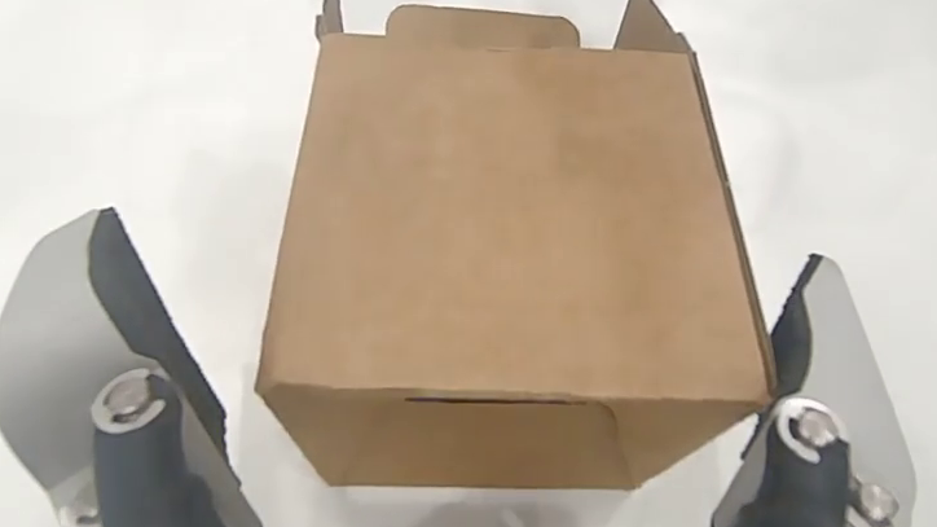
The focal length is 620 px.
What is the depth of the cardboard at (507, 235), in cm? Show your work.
Real size ~ 7.6 cm
Edge pixels: (284, 227), (742, 244)
Size in the image = sqrt((742 - 284)**2 + (244 - 227)**2) = 458 px
Depth = focal length * real size / size in the image = 620 * 7.6 / 458 = 10.3 cm
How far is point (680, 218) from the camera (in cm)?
10.6
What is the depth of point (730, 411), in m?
0.096
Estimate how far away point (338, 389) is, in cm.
9.0
